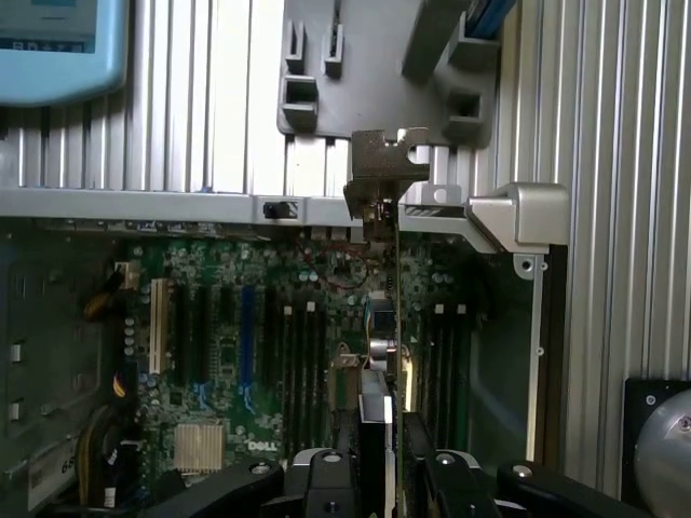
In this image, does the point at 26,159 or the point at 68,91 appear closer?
the point at 68,91

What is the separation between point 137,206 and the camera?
0.798ft

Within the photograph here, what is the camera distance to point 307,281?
15.60 inches

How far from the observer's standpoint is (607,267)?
0.418 metres

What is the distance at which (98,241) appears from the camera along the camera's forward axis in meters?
0.360

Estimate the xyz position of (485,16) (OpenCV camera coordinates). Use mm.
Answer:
(114, -201, 342)

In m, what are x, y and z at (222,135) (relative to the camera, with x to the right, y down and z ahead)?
(-0.119, -0.125, 0.413)

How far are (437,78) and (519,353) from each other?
0.274 metres

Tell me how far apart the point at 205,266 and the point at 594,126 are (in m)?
0.401

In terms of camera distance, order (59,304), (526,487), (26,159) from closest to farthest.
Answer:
(526,487) < (59,304) < (26,159)

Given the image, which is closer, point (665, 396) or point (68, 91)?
point (68, 91)

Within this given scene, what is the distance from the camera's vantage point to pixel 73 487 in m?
0.338

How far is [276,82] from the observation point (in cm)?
41.3

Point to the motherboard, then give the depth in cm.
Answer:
[222,357], 39.6 cm

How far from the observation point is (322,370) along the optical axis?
1.295ft

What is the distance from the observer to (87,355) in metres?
0.350

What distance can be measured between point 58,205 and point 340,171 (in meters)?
0.243

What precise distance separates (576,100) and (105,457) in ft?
1.804
